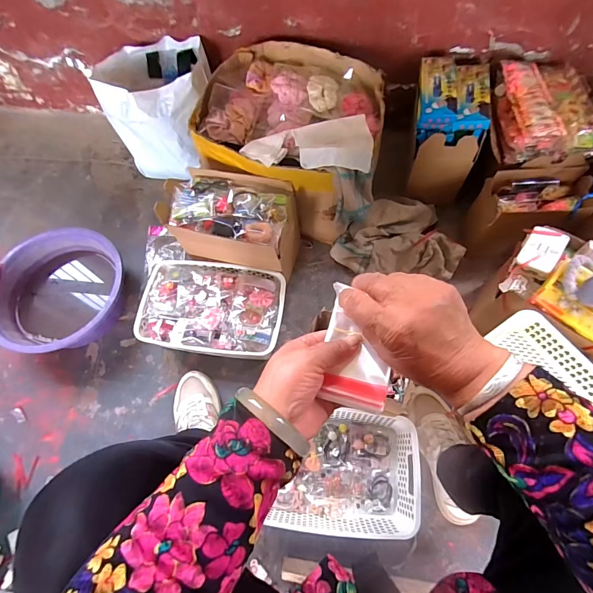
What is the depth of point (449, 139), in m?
0.76
